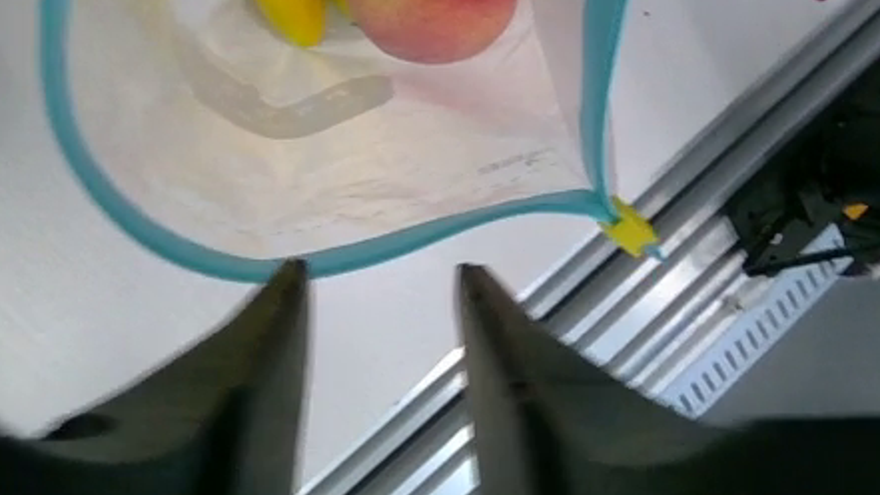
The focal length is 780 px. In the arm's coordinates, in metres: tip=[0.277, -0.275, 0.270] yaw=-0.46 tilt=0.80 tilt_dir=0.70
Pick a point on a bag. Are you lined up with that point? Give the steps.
Bag: at (244, 152)
Going straight down, the gripper lands at: (192, 146)
Error right in the picture ≈ 0.026 m
Error up in the picture ≈ -0.004 m
Picture right, in the arm's axes = (cos(yaw), sin(yaw)) = (cos(-0.46), sin(-0.46)) = (0.896, -0.444)
Picture up, in the arm's axes = (-sin(yaw), cos(yaw)) = (0.444, 0.896)
Move = error right · picture right + error up · picture up = 0.026 · (0.896, -0.444) + (-0.004) · (0.444, 0.896) = (0.022, -0.015) m
Goal = tip + move = (0.277, -0.275) + (0.022, -0.015) = (0.299, -0.290) m
Length of the move = √(0.022² + (-0.015)²) = 0.027 m
Lined up (within 0.02 m)? 0.027 ≥ 0.02, so no
